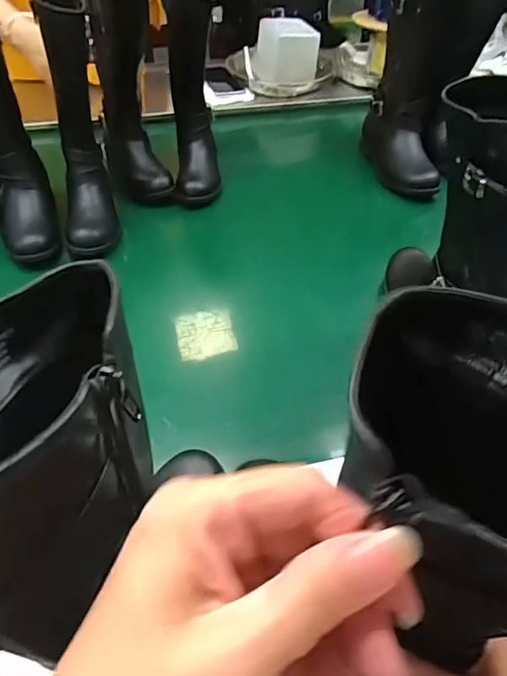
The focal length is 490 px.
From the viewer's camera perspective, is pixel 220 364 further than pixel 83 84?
Yes

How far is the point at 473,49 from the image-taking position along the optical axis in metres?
0.797

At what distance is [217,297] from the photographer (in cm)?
90.6

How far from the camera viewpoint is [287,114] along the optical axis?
4.006 ft

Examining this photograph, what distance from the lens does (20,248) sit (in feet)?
2.306

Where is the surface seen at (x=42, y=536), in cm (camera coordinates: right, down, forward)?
(-7.4, 7.0, 17.2)

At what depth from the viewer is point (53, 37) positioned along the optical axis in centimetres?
62.6

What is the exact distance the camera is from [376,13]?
1100 mm

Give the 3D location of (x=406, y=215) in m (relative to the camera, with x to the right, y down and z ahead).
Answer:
(0.276, -0.220, 0.889)

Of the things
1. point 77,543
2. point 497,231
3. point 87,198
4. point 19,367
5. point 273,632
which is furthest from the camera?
point 87,198

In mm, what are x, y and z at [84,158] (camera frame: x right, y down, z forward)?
(-245, -260, 715)

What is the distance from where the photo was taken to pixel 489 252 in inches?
19.43

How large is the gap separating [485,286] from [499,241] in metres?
0.053

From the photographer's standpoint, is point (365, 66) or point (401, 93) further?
point (365, 66)

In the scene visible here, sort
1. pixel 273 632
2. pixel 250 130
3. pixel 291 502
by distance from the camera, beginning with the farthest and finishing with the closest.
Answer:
pixel 250 130, pixel 291 502, pixel 273 632

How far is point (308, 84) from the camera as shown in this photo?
1086 mm

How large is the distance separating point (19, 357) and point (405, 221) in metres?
0.795

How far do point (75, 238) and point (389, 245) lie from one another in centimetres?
52.3

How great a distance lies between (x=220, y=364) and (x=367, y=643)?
800 millimetres

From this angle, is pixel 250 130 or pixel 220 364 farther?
pixel 250 130

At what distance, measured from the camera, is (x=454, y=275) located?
54.9 centimetres

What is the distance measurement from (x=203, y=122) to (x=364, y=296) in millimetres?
405

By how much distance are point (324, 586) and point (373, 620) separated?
2.4 centimetres
